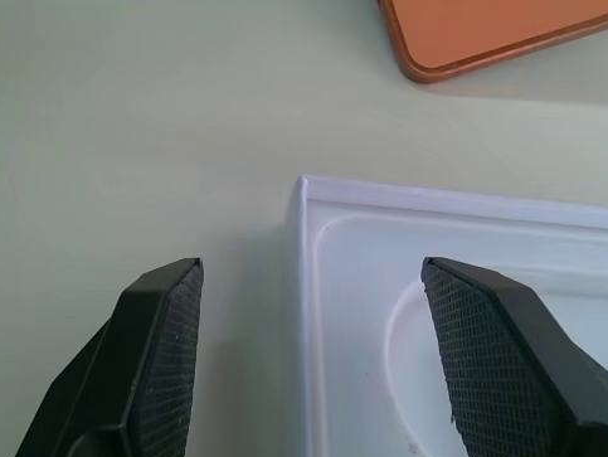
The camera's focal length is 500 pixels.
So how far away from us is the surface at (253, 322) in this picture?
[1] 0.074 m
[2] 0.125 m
2
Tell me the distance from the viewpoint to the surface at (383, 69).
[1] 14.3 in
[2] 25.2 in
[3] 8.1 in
3
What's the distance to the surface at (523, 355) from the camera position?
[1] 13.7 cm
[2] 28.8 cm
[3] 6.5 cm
3
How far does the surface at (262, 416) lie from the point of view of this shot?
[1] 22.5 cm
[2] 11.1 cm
2
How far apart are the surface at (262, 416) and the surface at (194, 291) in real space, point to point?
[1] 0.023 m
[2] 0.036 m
2
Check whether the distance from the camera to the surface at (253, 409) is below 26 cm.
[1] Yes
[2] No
1
